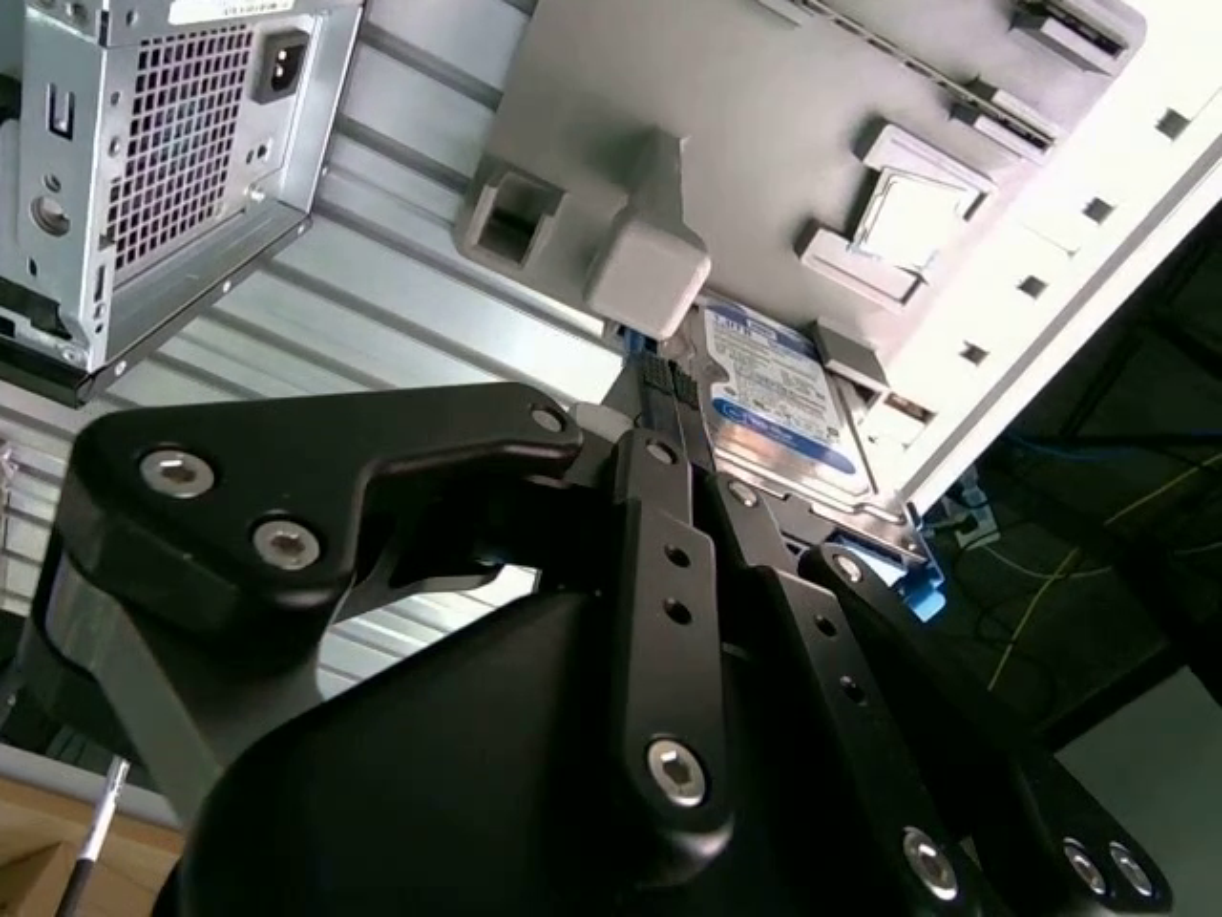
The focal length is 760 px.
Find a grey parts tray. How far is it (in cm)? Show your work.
Position in the image: (676, 134)
Endpoints: (476, 175), (1032, 175)
Size in pixels = 1032 - 476 = 556 px
Physical size ≈ 23.9 cm
Depth = focal length * physical size / size in pixels = 760 * 23.9 / 556 = 32.7 cm
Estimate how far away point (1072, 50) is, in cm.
27.5
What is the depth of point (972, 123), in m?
0.287
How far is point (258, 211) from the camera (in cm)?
31.7
